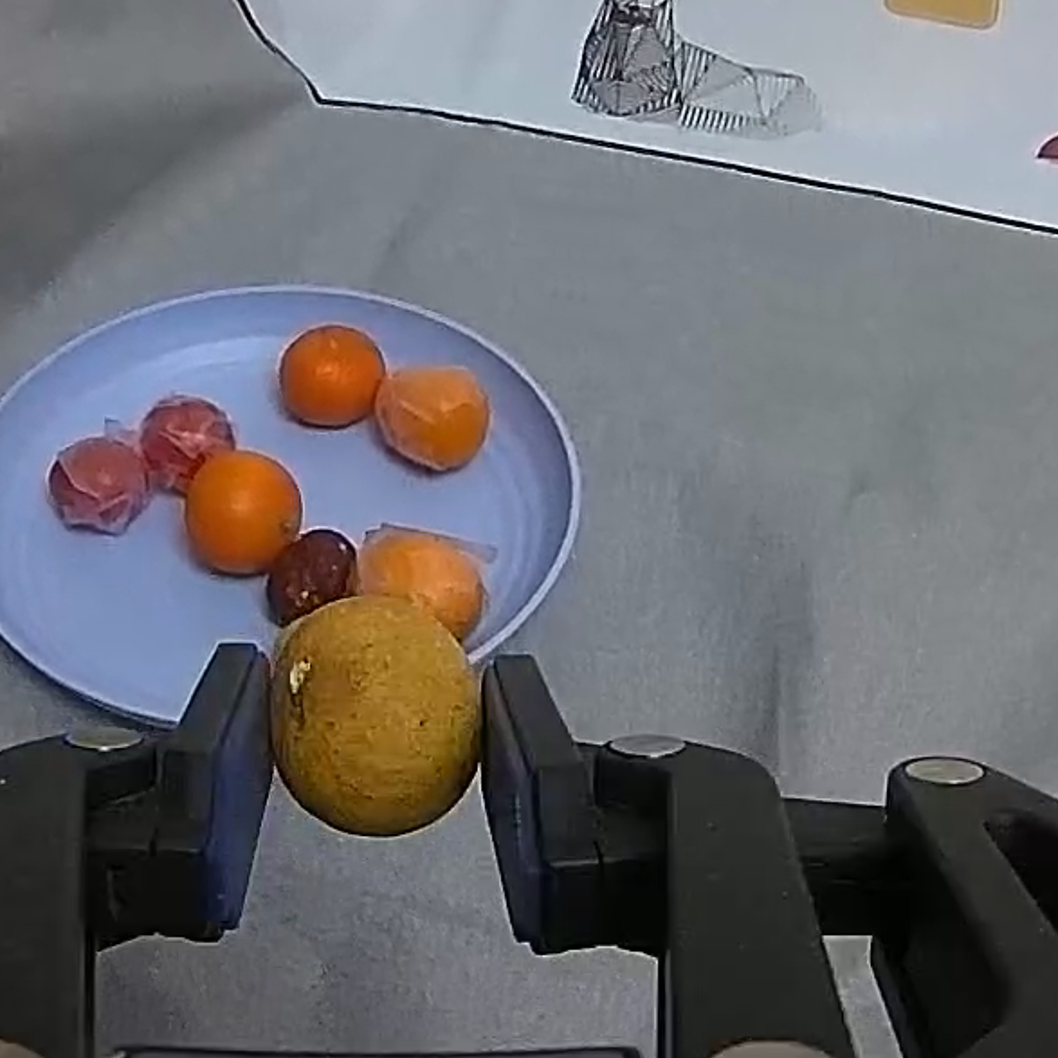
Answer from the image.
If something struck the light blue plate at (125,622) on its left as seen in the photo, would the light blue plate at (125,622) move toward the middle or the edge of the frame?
The middle.

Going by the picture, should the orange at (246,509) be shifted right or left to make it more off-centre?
Left.

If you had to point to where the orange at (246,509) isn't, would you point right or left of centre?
Right.

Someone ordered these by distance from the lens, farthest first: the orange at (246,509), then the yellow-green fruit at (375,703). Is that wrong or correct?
Correct.

